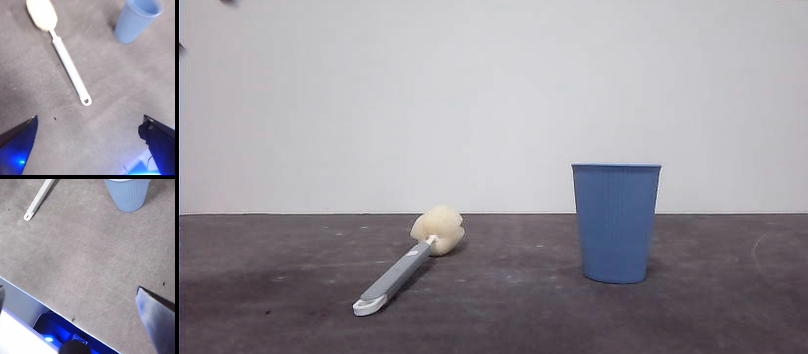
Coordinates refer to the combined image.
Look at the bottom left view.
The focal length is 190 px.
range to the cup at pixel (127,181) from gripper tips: 20.6 centimeters
